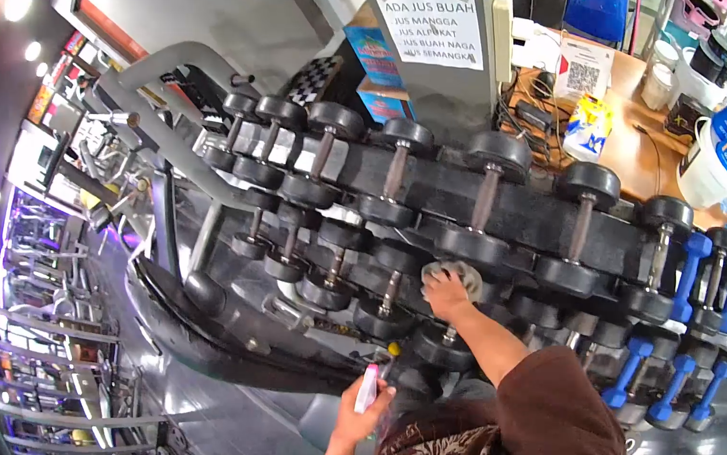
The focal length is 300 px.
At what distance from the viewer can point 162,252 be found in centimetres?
179.2

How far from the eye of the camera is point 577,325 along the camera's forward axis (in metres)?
0.542

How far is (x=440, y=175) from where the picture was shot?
64.9 centimetres

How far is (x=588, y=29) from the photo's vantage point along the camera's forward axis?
40.00 inches

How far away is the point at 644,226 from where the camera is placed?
0.441 m

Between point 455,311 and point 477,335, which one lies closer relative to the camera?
point 477,335

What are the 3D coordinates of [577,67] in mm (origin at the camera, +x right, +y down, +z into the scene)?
(552, -413, 533)

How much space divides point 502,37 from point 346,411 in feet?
2.707

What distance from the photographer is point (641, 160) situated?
51.7cm

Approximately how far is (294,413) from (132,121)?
171.1 centimetres

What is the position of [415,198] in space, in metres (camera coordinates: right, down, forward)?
(0.122, -0.069, 0.684)

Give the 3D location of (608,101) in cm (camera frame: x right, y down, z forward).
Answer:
(71.2, -36.4, 57.9)

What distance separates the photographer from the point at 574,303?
0.561 metres

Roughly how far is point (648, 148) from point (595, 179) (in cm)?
39.8

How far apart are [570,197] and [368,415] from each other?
0.577 metres

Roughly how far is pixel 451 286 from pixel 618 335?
49.1 cm

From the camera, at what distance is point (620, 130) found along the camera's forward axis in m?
0.549

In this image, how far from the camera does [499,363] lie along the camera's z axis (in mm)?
376

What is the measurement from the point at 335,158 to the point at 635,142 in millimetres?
865
